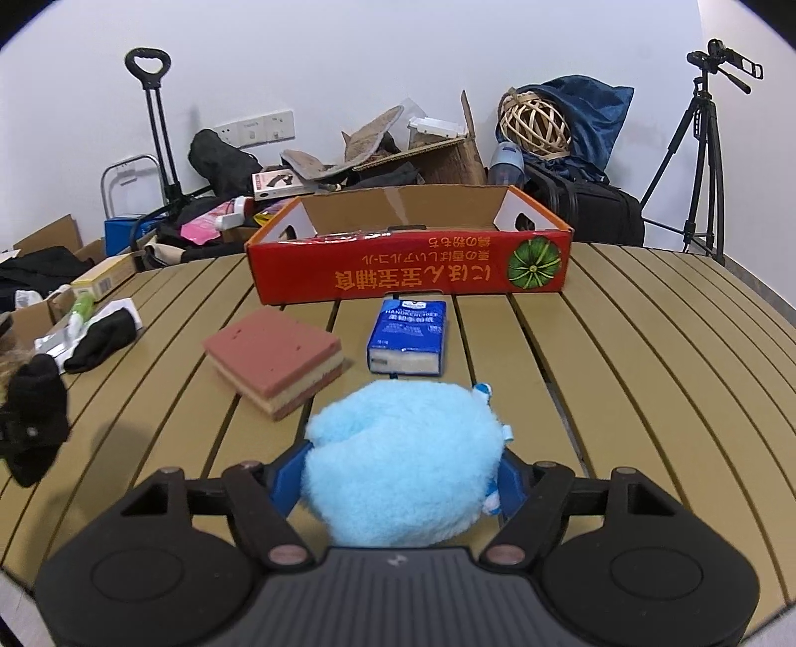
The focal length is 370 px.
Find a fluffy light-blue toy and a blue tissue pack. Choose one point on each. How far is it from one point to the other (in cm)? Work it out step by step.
Fluffy light-blue toy: at (403, 463), depth ≈ 10.9 cm
Blue tissue pack: at (408, 339), depth ≈ 26.5 cm
Gap in the image plane ≈ 4.6 cm
Depth gap = 26.5 − 10.9 = 15.6 cm
Total distance = √(gap in the image plane² + depth gap²) = √(4.6² + 15.6²) = 16.3 cm
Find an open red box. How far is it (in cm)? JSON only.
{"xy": [413, 269], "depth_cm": 35.1}
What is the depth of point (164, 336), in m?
0.348
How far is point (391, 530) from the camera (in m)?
0.103
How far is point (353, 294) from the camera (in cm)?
36.9
